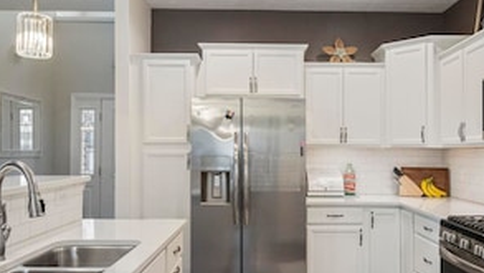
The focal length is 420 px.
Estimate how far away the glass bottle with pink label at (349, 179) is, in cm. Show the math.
Edge pixels: (348, 163), (350, 196)
True size: about 32.0 cm
Size in pixels = sqrt((350 - 348)^2 + (196 - 163)^2) = 33 px
Distance = focal length * true size / size in pixels = 420 * 32.0 / 33 = 407.3 cm
